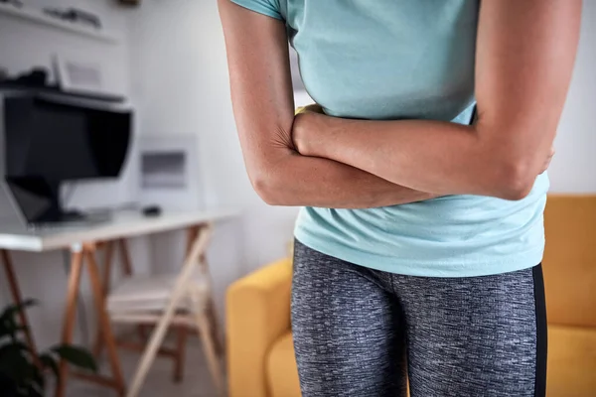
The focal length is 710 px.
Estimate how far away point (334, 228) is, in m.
1.35
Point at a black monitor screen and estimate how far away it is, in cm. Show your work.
Location: (64, 140)
Edges: (6, 135), (127, 146)
Size in pixels = √((127 - 6)² + (146 - 135)²) = 121 px
True size ≈ 48.0 cm
Distance = focal length · true size / size in pixels = 710 · 48.0 / 121 = 281.7 cm
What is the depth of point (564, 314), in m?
2.47
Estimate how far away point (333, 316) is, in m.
1.32
